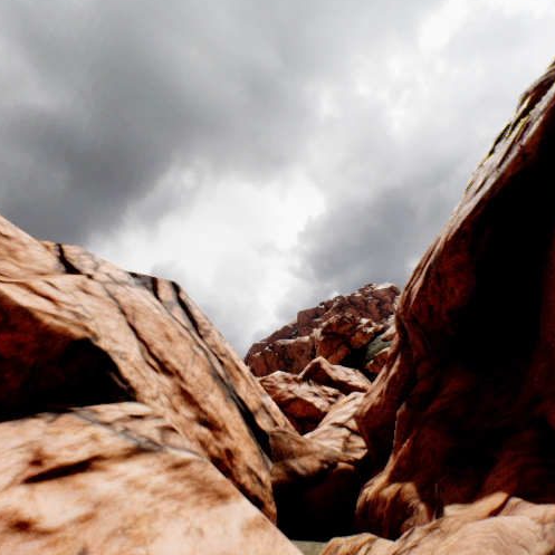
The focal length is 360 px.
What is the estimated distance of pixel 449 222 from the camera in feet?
36.5

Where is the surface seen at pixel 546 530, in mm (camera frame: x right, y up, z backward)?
(2388, -2267, -3237)

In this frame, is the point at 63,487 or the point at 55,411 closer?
the point at 63,487

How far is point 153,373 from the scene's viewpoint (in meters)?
11.1

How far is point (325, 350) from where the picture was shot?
71698 millimetres

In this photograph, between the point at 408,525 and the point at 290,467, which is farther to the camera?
the point at 290,467

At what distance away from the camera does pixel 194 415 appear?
11855mm

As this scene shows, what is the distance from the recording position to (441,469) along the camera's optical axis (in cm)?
638

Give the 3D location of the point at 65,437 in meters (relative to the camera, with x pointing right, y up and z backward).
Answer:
(-4.11, -3.10, -6.62)

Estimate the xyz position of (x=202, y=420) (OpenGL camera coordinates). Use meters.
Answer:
(-2.61, -4.96, -12.07)

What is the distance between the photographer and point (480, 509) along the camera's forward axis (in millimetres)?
4685

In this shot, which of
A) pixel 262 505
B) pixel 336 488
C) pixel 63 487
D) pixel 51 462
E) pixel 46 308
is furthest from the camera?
pixel 336 488

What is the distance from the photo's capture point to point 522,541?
320cm

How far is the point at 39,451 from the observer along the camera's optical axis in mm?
6071

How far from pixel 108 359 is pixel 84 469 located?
377cm

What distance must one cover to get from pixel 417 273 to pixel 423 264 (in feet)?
1.43

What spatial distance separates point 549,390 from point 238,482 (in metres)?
9.51

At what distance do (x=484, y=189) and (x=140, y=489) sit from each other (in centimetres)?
907

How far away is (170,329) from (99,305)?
11.7ft

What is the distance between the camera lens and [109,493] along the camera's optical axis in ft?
18.0

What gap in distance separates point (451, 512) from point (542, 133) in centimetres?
677

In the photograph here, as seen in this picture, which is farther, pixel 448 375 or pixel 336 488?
pixel 336 488

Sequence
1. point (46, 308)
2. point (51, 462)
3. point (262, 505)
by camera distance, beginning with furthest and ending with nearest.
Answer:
point (262, 505) → point (46, 308) → point (51, 462)
